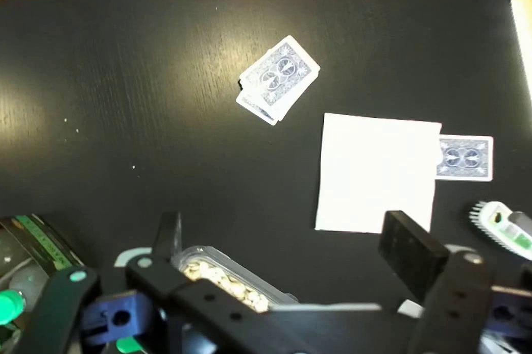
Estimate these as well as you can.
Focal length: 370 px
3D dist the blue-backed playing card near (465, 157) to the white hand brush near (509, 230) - 0.110 metres
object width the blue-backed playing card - 0.077 metres
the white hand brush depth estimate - 0.501 metres
